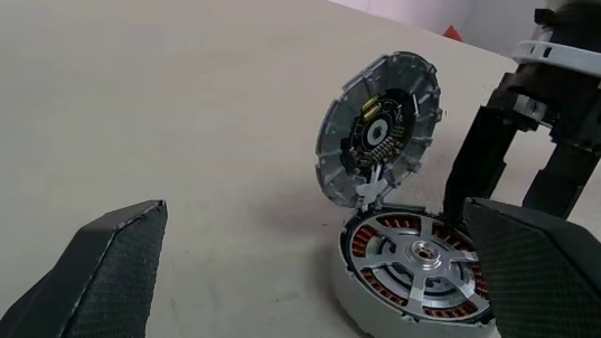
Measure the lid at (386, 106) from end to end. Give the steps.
Physical size ≈ 8.9 cm
Endpoints: (346, 206), (409, 52)
Size in the image = sqrt((409 - 346)^2 + (206 - 52)^2) = 166 px
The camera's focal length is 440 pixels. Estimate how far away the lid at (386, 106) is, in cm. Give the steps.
Depth = focal length * physical size / size in the image = 440 * 8.9 / 166 = 23.6 cm
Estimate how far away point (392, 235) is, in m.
0.25
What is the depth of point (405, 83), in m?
0.23
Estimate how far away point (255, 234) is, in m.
0.28
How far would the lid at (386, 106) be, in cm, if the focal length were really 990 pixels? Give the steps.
Depth = focal length * physical size / size in the image = 990 * 8.9 / 166 = 53.1 cm
